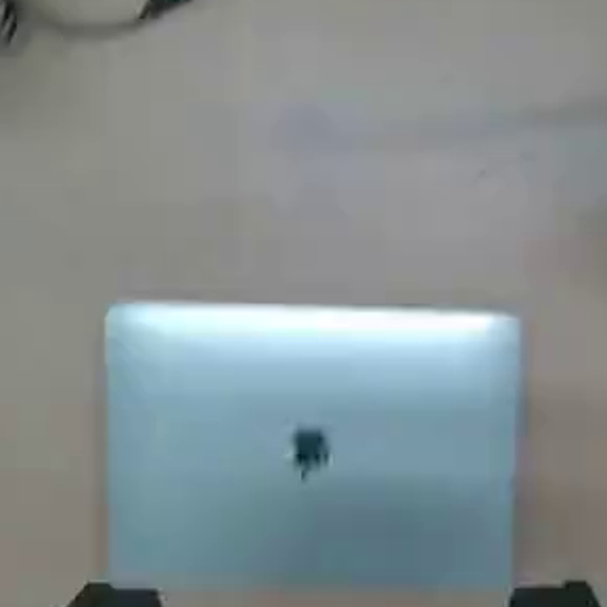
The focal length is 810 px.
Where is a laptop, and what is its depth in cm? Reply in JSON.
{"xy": [298, 446], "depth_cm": 60.5}
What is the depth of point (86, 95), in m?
0.580
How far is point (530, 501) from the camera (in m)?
0.620
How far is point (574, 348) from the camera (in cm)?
60.5
